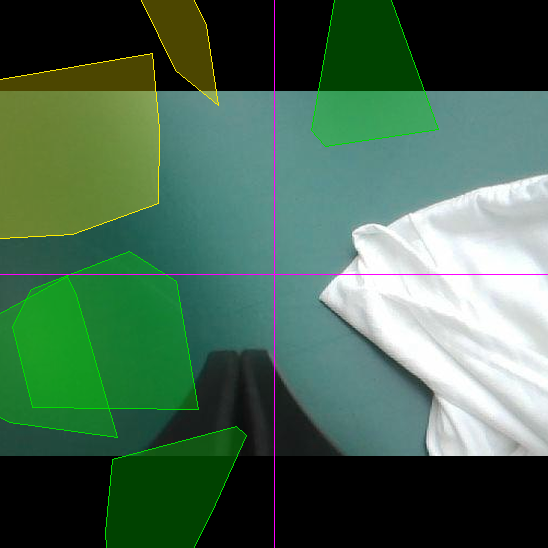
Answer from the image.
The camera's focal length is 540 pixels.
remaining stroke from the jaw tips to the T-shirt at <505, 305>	0.210m
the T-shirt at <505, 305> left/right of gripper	right
